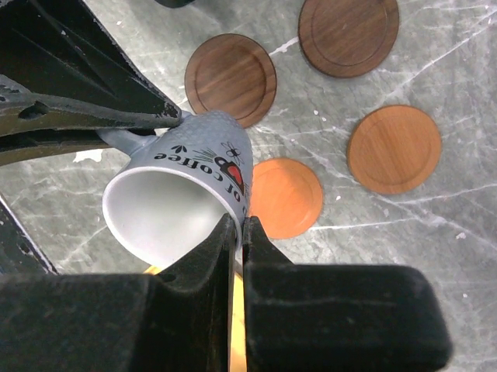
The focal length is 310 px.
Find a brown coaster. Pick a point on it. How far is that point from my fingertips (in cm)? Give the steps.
Where the fingertips would meet: pixel (247, 218), depth ~ 14.9 cm
Brown coaster: pixel (230, 77), depth ~ 29.4 cm
Forward = object depth - fingertip depth = 29.4 - 14.9 = 14.5 cm
Right of the fingertips ~ -2.0 cm
Down from the fingertips ~ -12.0 cm
Straight-line distance = sqrt(forward**2 + right**2 + down**2) = sqrt(14.5**2 + (-2.0)**2 + (-12.0)**2) = 18.9 cm
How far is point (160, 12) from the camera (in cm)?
28.8
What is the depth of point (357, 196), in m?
0.324
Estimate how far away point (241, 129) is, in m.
0.188
